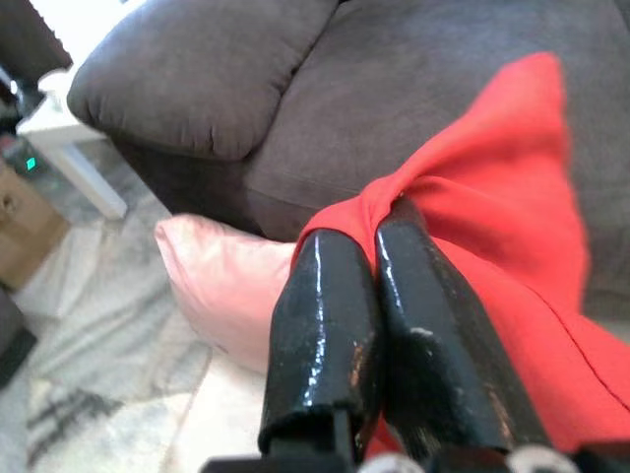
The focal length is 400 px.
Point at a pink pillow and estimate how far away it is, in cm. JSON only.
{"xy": [228, 273], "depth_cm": 56.2}
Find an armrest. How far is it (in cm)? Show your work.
Pixel: (189, 78)
Edges: (74, 80), (289, 80)
Apparent size = 289 - 74 = 215 px
Real size: about 27.6 cm
Distance from the camera = focal length * real size / apparent size = 400 * 27.6 / 215 = 51.3 cm
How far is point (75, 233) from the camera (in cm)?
109.2
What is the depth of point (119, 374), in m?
0.815
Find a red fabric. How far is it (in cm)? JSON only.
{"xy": [488, 186], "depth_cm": 11.5}
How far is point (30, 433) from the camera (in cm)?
78.1
